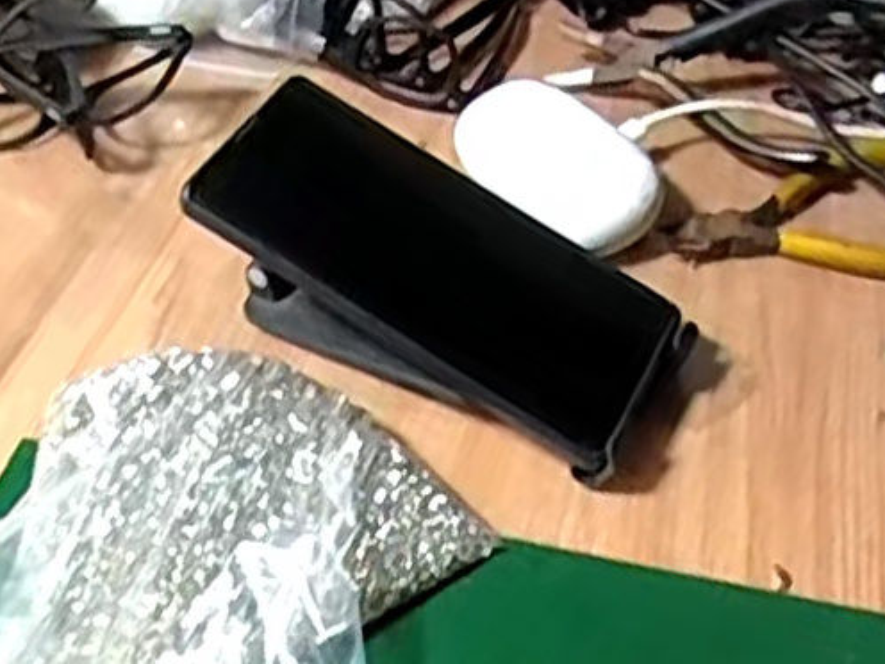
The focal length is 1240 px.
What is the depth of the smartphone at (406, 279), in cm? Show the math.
Opposite edges: (207, 158), (633, 420)
Real span parallel to the image plane ≈ 17.0 cm
Span in pixels = sqrt((633 - 207)^2 + (420 - 158)^2) = 500 px
Depth = focal length * real span / span in pixels = 1240 * 17.0 / 500 = 42.2 cm
